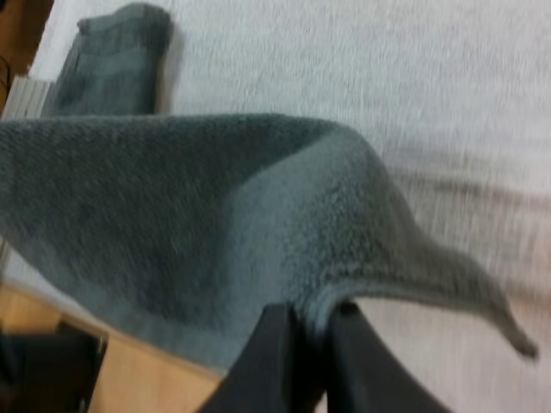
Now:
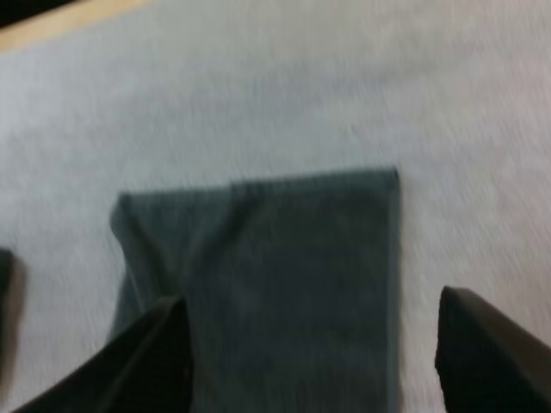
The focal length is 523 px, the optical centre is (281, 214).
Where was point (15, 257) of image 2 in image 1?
[173, 23]
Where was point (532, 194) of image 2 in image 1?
out of view
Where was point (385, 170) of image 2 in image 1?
out of view
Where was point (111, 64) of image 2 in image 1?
out of view
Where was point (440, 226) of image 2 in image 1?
out of view
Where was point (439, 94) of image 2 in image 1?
out of view
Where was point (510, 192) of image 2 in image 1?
out of view
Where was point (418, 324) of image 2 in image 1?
out of view
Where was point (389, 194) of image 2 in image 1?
out of view
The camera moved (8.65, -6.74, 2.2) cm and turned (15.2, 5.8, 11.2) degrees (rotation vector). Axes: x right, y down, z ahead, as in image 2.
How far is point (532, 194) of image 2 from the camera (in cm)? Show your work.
In image 1: out of view, so can't triangulate
Depth by eye ~ 36.5 cm
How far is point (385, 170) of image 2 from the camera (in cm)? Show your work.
In image 1: out of view, so can't triangulate
Depth by eye ~ 42.1 cm
